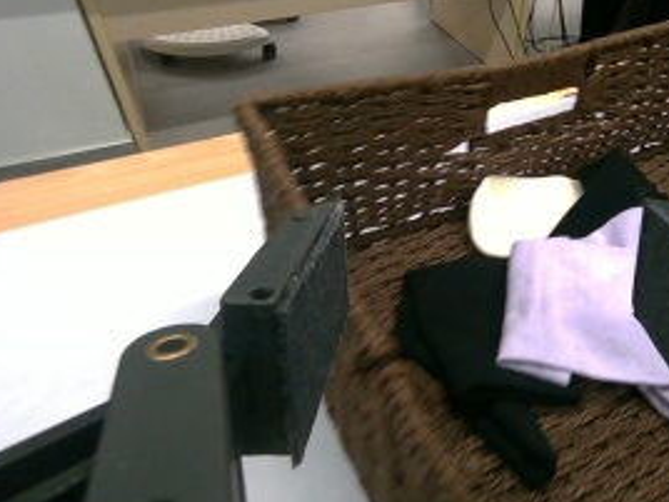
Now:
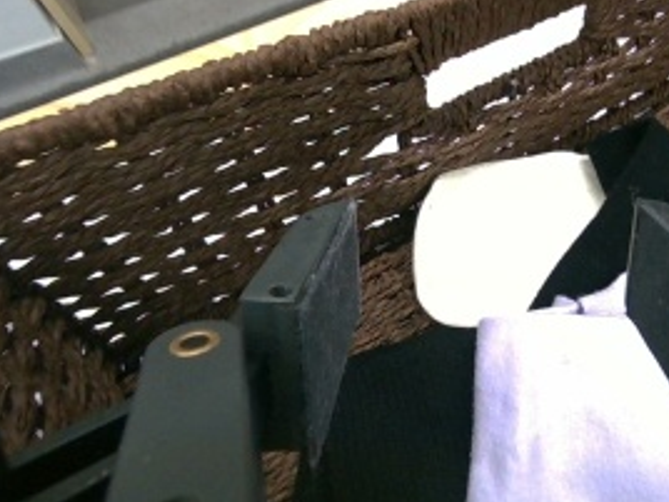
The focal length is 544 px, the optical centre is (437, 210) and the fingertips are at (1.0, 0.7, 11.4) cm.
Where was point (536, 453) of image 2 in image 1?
[546, 304]
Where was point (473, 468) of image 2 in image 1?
[506, 314]
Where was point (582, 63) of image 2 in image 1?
[574, 123]
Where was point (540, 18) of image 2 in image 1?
[552, 89]
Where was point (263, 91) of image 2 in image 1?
[411, 96]
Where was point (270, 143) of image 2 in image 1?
[404, 129]
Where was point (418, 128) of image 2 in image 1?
[479, 140]
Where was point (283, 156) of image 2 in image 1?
[408, 138]
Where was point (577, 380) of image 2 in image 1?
[571, 271]
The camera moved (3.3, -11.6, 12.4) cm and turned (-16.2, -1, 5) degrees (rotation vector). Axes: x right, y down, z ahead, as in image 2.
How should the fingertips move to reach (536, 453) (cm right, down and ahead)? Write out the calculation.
Match in image 1: (546, 304)
Lens distortion: small
Corrected for the turn = (546, 304) rotated by (16.2, 1, -5) degrees = (556, 139)
Parallax in y = 139 - 453 = -314 px
Pixels from centre = 139 - 210 = -71 px
Depth = (focal length * move down - pixels from centre * move ahead) / parallax = (544 * (-11.6) - (-71) * 12.4) / (-314) = (-6310.4 - (-880.4)) / (-314) = -5430 / (-314) = 17.3 cm
Right of the camera = (x - centre x) * depth / focal length = (536 - 437) * 17.3 / 544 = 3.1 cm
Down from the camera = (y - centre y) * depth / focal length = (453 - 210) * 17.3 / 544 = 7.7 cm
Offset = (right, down, depth) - fingertips = (3.1, 7.7, 17.3) - (1.0, 0.7, 11.4) = (2.1, 7.0, 5.9) cm
Between the fingers? no
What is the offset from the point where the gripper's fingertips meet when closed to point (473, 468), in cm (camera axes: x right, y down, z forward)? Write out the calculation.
Match in image 1: (506, 314)
Lens distortion: small
Corrected for the turn = (506, 314) rotated by (16.2, 1, -5) degrees = (517, 152)
Parallax in y = 152 - 468 = -316 px
Pixels from centre = 152 - 210 = -58 px
Depth = (focal length * move down - pixels from centre * move ahead) / parallax = (544 * (-11.6) - (-58) * 12.4) / (-316) = (-6310.4 - (-719.2)) / (-316) = -5591.2 / (-316) = 17.7 cm
Right of the camera = (x - centre x) * depth / focal length = (473 - 437) * 17.7 / 544 = 1.2 cm
Down from the camera = (y - centre y) * depth / focal length = (468 - 210) * 17.7 / 544 = 8.4 cm
Offset = (right, down, depth) - fingertips = (1.2, 8.4, 17.7) - (1.0, 0.7, 11.4) = (0.2, 7.7, 6.3) cm
Between the fingers? no
